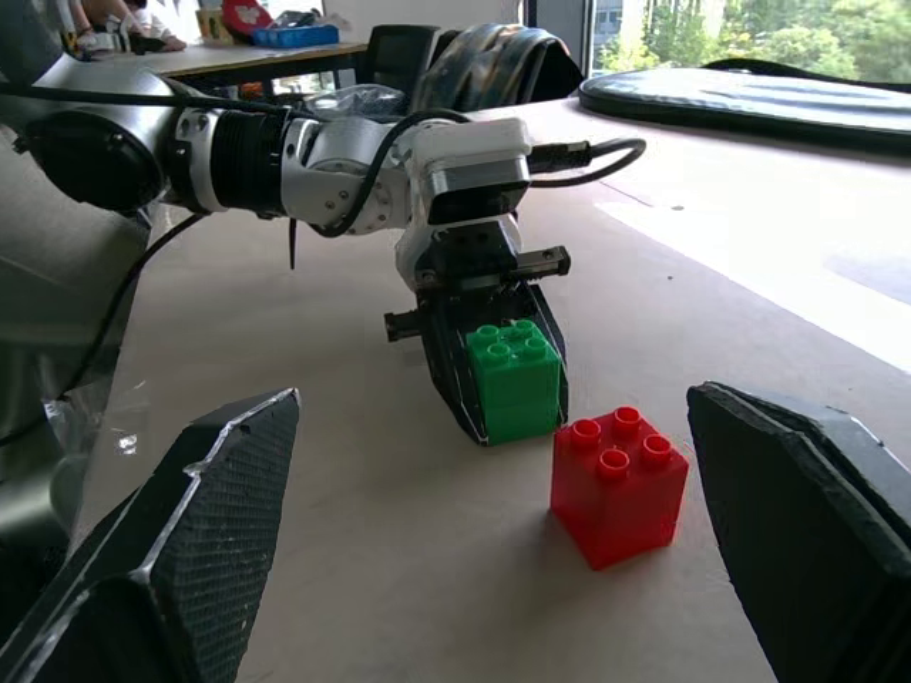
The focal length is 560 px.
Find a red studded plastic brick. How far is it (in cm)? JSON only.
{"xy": [618, 480], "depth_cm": 16.6}
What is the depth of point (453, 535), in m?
0.197
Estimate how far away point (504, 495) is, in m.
0.211
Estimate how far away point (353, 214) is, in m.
0.320
